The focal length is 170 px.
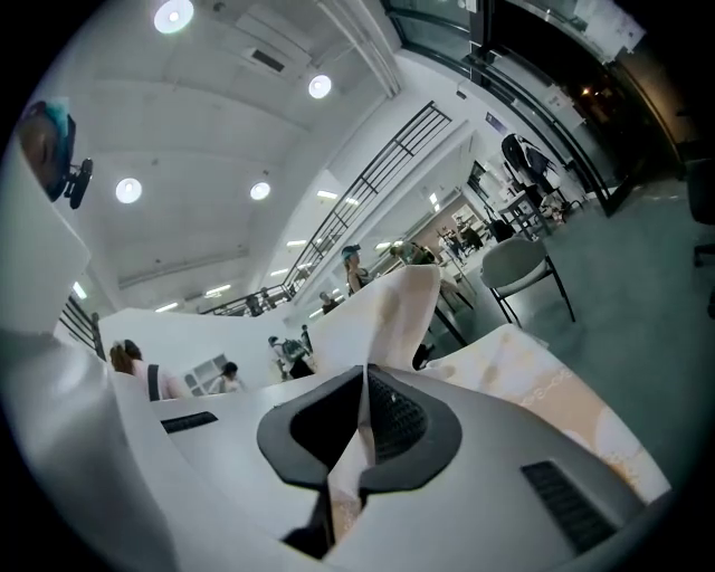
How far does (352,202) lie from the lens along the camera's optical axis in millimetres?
4538

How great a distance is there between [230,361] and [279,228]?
4.769 metres

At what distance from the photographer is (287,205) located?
5.179 metres

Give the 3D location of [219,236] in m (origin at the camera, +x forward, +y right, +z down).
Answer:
(4.829, -5.328, -1.758)

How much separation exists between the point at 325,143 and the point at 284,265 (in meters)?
6.773

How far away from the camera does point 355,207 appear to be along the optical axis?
15.142 feet

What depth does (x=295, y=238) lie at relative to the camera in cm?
766.1

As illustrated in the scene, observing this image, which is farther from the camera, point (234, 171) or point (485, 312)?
point (234, 171)

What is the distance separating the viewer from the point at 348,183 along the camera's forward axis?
4.418 metres

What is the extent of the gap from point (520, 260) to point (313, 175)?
18.092 ft

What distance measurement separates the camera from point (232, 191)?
395.6 centimetres

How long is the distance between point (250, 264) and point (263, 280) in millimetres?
1019

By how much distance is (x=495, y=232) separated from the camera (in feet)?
7.914

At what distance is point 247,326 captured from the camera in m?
3.445

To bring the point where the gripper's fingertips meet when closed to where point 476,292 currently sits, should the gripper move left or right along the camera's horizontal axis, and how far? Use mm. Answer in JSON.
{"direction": "right", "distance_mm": 1795}

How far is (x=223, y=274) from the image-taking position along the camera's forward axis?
6351 mm

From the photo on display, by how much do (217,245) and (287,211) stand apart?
121.20 inches

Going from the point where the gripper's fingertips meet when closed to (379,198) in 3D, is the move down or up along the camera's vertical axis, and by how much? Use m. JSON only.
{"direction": "up", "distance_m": 2.183}

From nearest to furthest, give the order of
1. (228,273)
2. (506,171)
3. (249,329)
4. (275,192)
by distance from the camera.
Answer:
(506,171) → (249,329) → (275,192) → (228,273)

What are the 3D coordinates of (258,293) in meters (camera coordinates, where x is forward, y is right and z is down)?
(5.876, -4.194, 0.331)

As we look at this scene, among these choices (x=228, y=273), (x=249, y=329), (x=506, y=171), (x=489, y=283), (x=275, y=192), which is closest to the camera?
(x=489, y=283)

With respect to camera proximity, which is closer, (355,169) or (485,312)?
(485,312)

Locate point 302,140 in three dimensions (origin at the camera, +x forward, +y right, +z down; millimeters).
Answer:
(4053, -1987, -4459)

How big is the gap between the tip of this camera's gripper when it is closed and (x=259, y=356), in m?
4.232

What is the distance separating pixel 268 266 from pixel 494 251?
7844mm

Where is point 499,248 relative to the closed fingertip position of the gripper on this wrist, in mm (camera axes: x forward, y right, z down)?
(690, 760, -258)

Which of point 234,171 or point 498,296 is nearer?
point 498,296
